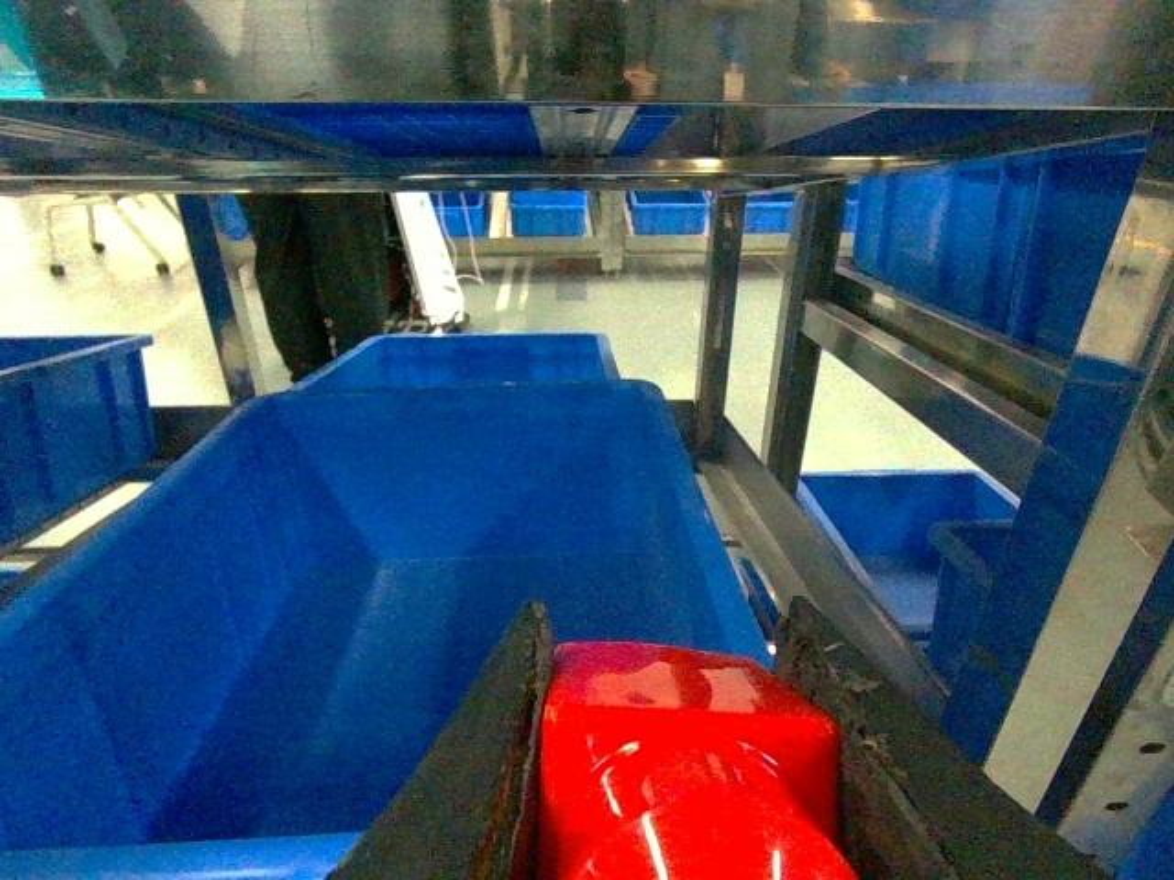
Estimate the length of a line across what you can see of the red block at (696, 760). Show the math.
Real size ≈ 3.1 cm
Edge pixels: (542, 760), (837, 760)
Size in the image = 837 - 542 = 295 px
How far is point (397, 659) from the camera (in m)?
0.548
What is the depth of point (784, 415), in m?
1.049
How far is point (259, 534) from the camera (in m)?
0.555
